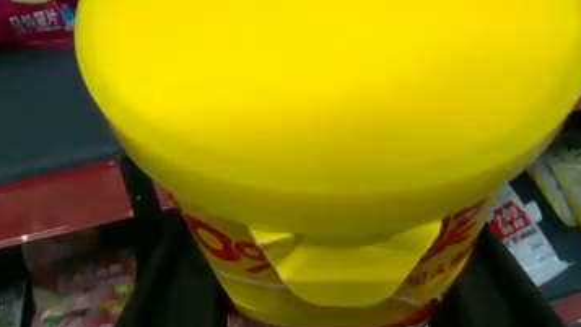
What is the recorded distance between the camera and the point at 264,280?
7.0cm

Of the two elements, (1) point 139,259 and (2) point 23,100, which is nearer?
(2) point 23,100

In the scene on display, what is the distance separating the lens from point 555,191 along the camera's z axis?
0.819m

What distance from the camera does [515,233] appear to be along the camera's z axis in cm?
73.8

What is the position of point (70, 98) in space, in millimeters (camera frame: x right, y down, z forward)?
(-161, -47, 387)

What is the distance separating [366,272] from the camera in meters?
0.062

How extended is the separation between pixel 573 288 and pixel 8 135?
702mm

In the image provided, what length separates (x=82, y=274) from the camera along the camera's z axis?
74.7 cm

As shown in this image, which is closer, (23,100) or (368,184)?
(368,184)

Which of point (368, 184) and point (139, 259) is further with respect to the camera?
point (139, 259)

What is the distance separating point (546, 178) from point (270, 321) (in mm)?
858

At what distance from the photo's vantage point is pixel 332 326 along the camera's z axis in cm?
7.6

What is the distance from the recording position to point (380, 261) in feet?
0.200

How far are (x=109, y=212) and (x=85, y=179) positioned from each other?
0.026 metres

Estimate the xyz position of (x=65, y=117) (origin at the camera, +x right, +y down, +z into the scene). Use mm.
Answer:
(-158, -31, 370)

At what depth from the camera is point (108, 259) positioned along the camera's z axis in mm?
764

